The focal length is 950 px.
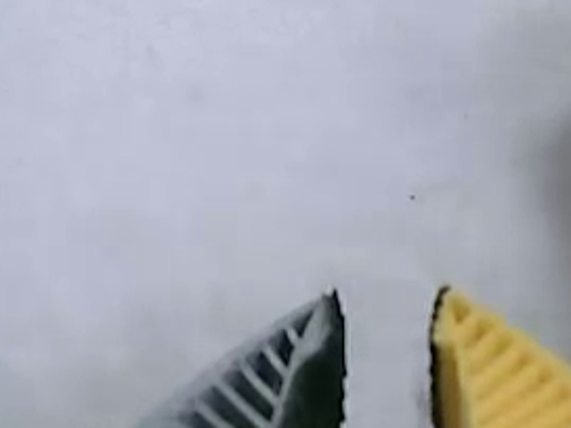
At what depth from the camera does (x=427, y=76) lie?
228mm

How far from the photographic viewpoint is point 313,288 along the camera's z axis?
0.206 m

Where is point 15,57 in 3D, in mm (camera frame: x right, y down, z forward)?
(-69, -41, 255)

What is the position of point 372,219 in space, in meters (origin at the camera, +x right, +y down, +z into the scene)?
(0.019, 0.001, 0.212)

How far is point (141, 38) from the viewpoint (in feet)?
0.821

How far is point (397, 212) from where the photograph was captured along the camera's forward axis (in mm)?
211

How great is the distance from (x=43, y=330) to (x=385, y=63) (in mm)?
99

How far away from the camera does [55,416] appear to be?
20.4cm

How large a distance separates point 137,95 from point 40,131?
0.96 inches

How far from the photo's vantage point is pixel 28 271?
22.2cm

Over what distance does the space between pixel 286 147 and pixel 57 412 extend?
0.075 meters

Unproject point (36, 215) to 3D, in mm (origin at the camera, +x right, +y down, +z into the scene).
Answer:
(-57, 0, 229)

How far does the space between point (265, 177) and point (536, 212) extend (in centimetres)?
6.3

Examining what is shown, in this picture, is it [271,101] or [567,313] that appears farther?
[271,101]

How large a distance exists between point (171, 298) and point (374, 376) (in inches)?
1.91

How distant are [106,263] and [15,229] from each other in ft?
0.081

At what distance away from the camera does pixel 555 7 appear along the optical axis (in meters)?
0.231

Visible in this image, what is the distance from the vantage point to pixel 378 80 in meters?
0.230

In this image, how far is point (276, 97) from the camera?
0.764 feet
